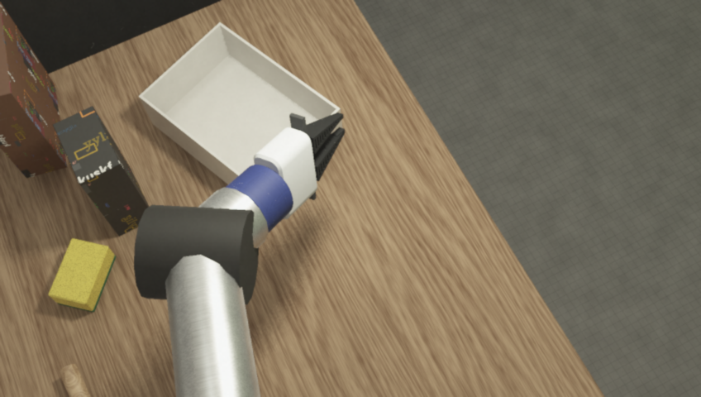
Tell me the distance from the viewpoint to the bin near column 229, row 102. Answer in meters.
Roughly 1.37 meters
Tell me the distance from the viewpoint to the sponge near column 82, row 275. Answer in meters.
Roughly 1.22 meters
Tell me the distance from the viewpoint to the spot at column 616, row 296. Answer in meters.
Roughly 2.02 meters
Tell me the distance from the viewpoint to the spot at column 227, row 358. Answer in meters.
Roughly 0.78 meters
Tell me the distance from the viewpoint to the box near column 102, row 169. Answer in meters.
Roughly 1.13 meters
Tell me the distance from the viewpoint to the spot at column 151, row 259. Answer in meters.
Roughly 0.87 meters
